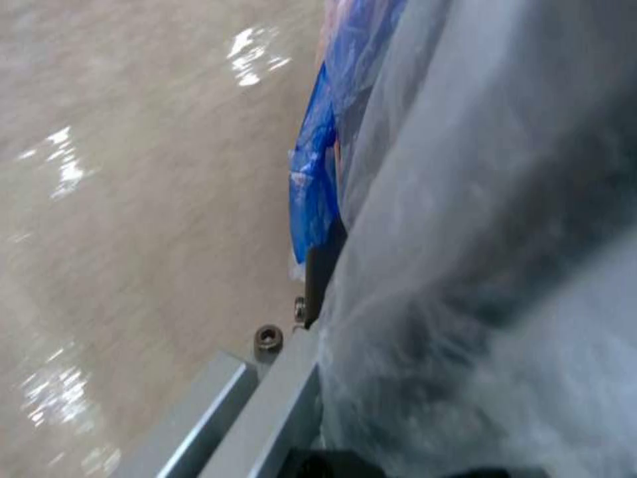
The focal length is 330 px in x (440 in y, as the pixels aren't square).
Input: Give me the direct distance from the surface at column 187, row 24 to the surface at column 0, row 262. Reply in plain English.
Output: The distance is about 9 inches.
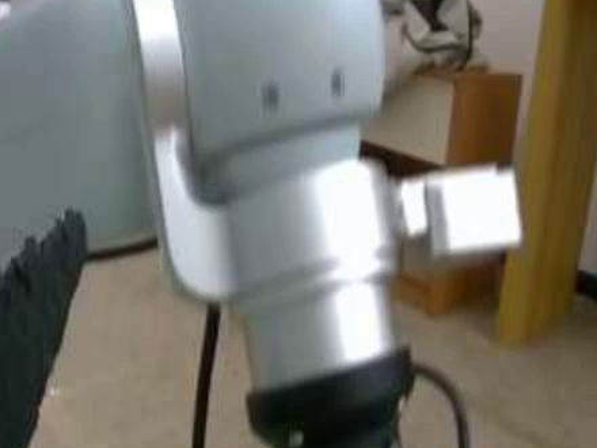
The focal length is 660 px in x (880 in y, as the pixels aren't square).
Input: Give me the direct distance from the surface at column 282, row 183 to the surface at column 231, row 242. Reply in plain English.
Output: The distance is about 1 inch.
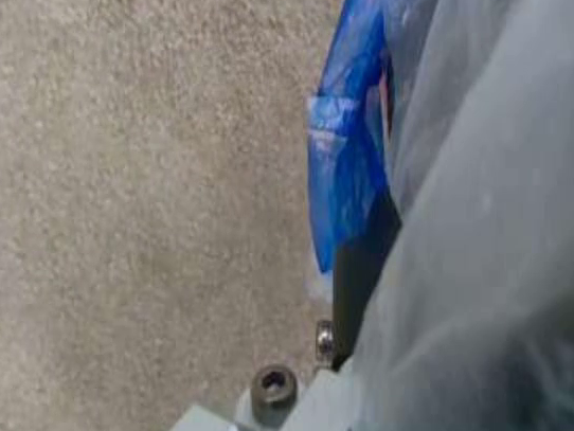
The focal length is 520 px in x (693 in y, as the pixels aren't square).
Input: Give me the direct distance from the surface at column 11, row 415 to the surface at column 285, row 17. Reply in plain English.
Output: The distance is about 9 inches.
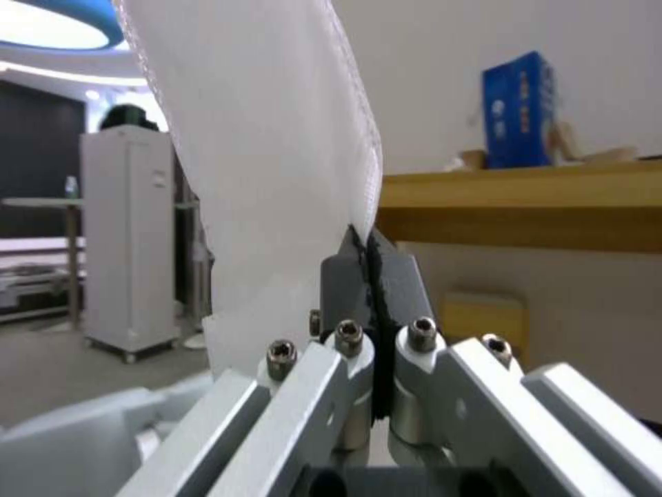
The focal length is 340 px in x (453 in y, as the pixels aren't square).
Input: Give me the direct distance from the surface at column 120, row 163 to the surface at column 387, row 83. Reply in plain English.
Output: The distance is about 64 inches.
